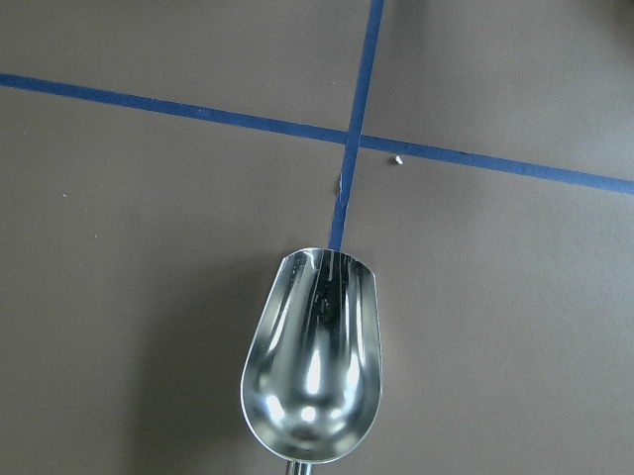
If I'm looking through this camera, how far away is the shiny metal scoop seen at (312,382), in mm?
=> 332 millimetres
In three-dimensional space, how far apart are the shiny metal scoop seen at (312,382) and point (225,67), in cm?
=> 25.1 centimetres
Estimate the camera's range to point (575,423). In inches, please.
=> 14.0 inches
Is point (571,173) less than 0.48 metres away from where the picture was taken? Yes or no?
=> yes
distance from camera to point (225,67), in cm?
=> 36.2 centimetres
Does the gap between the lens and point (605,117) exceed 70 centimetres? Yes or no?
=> no
